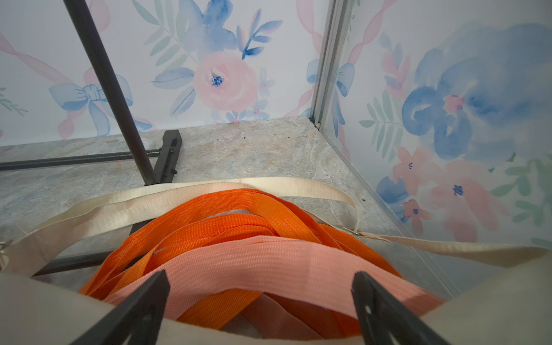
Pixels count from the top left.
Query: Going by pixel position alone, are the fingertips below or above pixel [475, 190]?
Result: below
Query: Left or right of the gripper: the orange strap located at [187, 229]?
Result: left
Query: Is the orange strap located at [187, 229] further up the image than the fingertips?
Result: yes
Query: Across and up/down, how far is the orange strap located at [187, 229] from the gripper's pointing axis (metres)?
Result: left by 0.083 / down by 0.054
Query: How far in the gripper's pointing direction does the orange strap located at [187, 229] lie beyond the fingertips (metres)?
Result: 0.096
